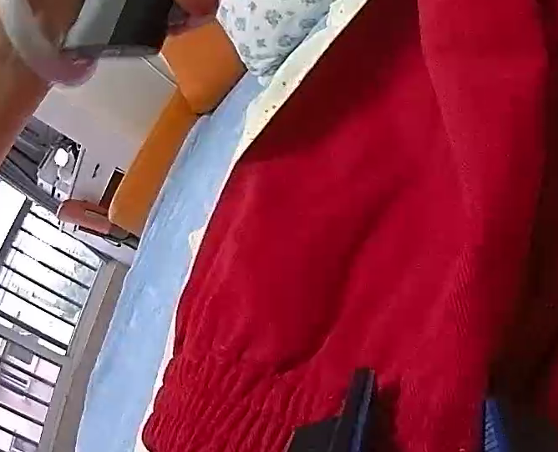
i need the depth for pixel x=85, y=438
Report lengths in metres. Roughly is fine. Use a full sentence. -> Seen from the camera, pixel x=85, y=438 lies at a depth of 1.03 m.
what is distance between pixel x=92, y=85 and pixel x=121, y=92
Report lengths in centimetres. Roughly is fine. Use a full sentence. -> The Euclidean distance from pixel x=92, y=85 to pixel x=121, y=92 measures 12 cm.
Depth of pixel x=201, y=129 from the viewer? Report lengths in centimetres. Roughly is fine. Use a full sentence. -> Looking through the camera, pixel x=201, y=129 is about 146 cm away.
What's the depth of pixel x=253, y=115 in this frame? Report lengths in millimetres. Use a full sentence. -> Measured from the camera, pixel x=253, y=115 is 931 mm away.
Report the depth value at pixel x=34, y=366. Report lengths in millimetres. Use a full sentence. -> The estimated depth of pixel x=34, y=366 from the camera is 2677 mm.
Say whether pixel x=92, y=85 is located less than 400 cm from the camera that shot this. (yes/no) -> yes
